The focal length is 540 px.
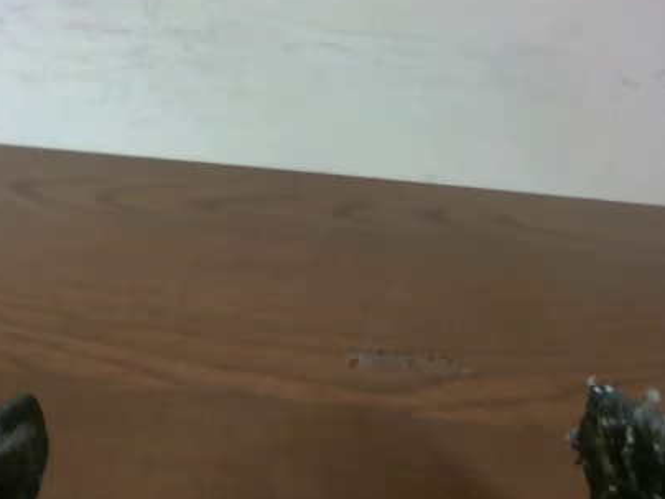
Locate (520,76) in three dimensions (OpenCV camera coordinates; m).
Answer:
(0.196, -0.180, 0.570)

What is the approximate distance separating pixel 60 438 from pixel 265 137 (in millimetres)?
408

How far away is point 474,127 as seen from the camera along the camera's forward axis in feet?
1.961

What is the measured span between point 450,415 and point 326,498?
97 mm

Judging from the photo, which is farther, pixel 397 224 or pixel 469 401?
pixel 397 224

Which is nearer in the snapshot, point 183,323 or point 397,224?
point 183,323

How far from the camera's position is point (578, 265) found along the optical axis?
49.5cm

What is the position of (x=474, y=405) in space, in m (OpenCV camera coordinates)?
(0.087, 0.097, 0.333)

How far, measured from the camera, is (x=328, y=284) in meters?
0.433

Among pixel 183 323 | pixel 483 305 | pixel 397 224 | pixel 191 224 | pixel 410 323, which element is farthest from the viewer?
pixel 397 224

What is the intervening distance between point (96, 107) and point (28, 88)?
0.249 feet

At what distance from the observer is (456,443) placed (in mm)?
306

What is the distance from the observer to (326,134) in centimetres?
60.5

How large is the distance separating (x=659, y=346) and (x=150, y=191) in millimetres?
470

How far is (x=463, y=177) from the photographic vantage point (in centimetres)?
62.6

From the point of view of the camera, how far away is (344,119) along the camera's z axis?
1.956ft

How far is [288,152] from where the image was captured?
61.5 cm

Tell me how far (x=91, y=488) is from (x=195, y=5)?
0.464 m

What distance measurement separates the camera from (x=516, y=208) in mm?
590

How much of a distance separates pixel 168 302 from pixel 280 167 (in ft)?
0.912

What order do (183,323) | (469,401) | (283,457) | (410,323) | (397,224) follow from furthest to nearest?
(397,224)
(410,323)
(183,323)
(469,401)
(283,457)

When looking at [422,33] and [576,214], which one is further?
[576,214]

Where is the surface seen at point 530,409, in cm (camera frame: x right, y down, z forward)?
(12.2, 9.9, 33.5)
